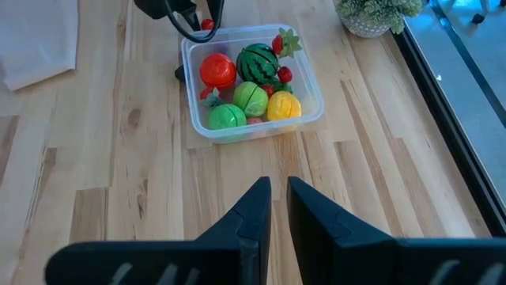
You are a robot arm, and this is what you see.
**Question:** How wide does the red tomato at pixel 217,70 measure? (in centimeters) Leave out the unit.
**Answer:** 5.7

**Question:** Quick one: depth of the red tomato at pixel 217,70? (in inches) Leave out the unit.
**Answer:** 15.8

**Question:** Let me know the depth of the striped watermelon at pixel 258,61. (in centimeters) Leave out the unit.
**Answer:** 38.0

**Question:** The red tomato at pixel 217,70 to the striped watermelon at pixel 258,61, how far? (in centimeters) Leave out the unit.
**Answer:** 6.8

